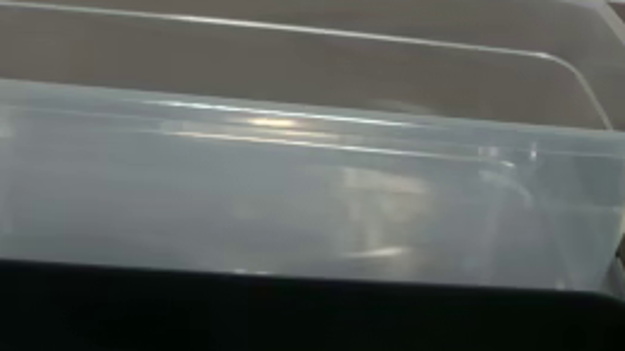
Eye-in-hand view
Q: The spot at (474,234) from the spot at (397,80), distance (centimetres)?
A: 11.4
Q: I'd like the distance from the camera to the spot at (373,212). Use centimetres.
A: 28.1
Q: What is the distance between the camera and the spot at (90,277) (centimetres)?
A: 27.9
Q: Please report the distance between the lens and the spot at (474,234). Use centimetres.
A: 28.8
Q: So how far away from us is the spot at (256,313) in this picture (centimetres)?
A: 29.1
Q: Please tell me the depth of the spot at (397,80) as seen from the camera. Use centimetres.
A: 37.8
